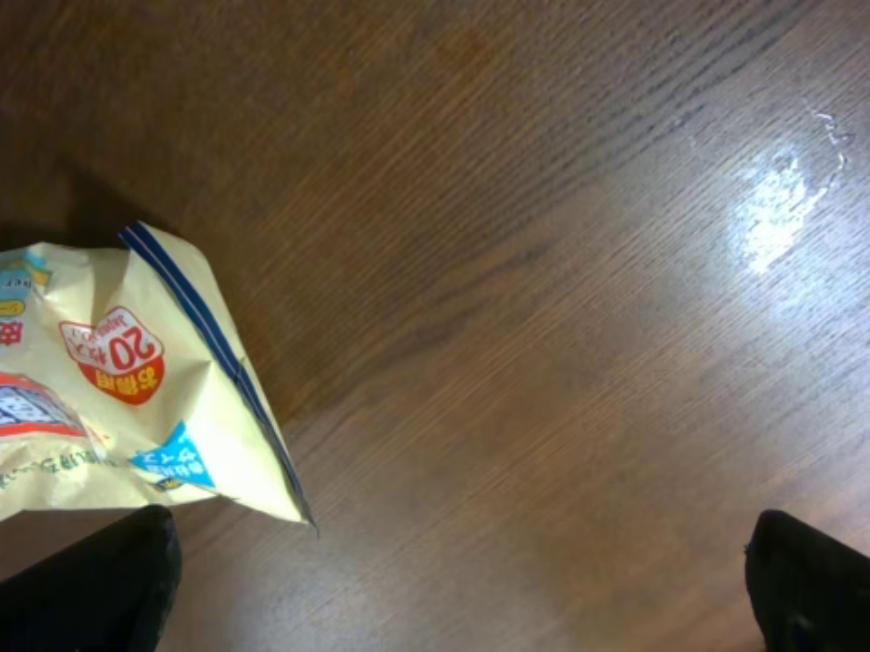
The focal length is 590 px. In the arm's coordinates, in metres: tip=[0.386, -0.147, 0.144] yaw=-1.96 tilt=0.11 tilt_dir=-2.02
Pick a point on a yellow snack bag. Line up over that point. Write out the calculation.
Yellow snack bag: at (77, 401)
Spot straight below the gripper: (422, 252)
Offset right in the picture ≈ -0.116 m
Offset up in the picture ≈ -0.031 m
Picture right, in the arm's axes = (cos(yaw), sin(yaw)) = (cos(-1.96), sin(-1.96)) = (-0.379, -0.925)
Picture up, in the arm's axes = (-sin(yaw), cos(yaw)) = (0.925, -0.379)
Move = offset right × picture right + offset up × picture up = -0.116 × (-0.379, -0.925) + (-0.031) × (0.925, -0.379) = (0.015, 0.119) m
Target = tip + move = (0.386, -0.147) + (0.015, 0.119) = (0.401, -0.028) m
Distance to move = √(0.015² + 0.119²) = 0.120 m
Lined up already (within 0.02 m)? 0.120 ≥ 0.02, so no
